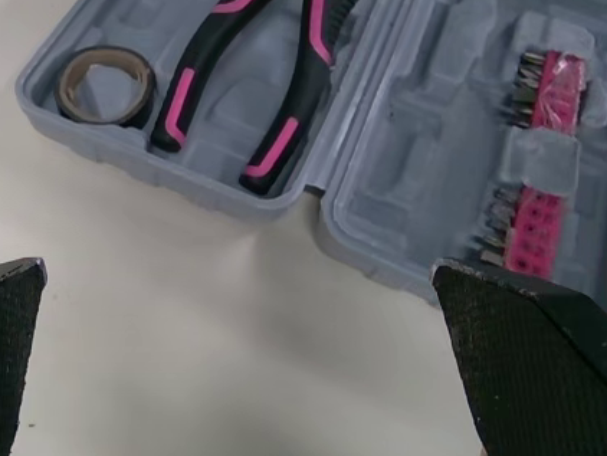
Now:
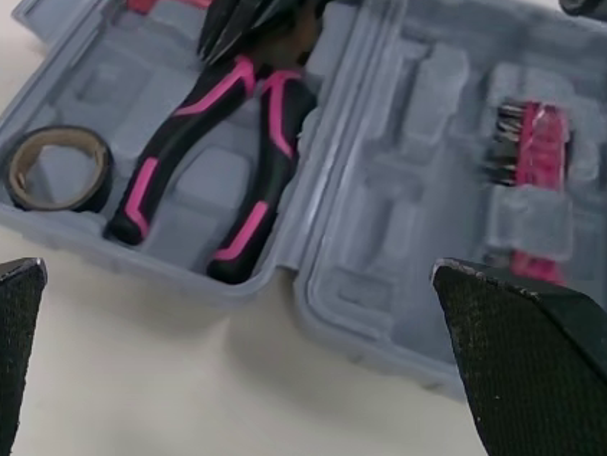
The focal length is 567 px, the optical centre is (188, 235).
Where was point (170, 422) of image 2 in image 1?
[201, 318]
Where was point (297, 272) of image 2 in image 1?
[324, 192]
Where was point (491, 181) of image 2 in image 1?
[507, 124]
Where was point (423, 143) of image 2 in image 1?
[447, 83]
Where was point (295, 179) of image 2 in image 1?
[326, 108]
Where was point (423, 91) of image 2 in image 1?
[451, 34]
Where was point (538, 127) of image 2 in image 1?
[557, 75]
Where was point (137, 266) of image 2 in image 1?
[176, 177]
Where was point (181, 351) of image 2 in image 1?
[213, 258]
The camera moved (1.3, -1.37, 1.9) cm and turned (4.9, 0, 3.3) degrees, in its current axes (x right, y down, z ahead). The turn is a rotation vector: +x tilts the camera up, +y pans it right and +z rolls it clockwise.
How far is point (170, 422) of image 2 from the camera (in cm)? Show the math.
Match in image 1: (201, 318)
Lens distortion: small
With the camera's turn undone = (201, 318) rotated by (-4.9, 0, -3.3) degrees = (207, 367)
Disparity in y = 367 - 422 = -55 px
Pixels from centre = 367 - 235 = 132 px
Depth = (focal length * move down - pixels from centre * move ahead) / disparity = (567 * (-1.37) - 132 * 1.9) / (-55) = (-776.79 - 250.8) / (-55) = -1027.59 / (-55) = 18.7 cm
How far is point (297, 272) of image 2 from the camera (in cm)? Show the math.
Match in image 1: (324, 192)
Lens distortion: small
With the camera's turn undone = (324, 192) rotated by (-4.9, 0, -3.3) degrees = (322, 233)
Disparity in y = 233 - 272 = -39 px
Pixels from centre = 233 - 235 = -2 px
Depth = (focal length * move down - pixels from centre * move ahead) / disparity = (567 * (-1.37) - (-2) * 1.9) / (-39) = (-776.79 - (-3.8)) / (-39) = -772.99 / (-39) = 19.8 cm
